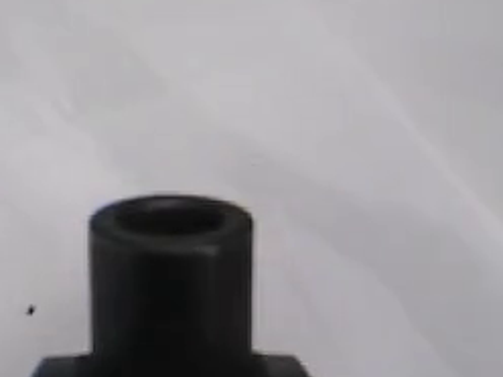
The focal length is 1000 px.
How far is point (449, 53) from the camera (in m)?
0.732
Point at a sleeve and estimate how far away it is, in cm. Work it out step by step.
Location: (175, 309)
Edge pixels: (92, 367), (254, 367)
Size in the image = 254 - 92 = 162 px
True size: about 1.8 cm
Depth = focal length * true size / size in the image = 1000 * 1.8 / 162 = 11.1 cm
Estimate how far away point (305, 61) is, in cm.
70.6
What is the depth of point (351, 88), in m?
0.730
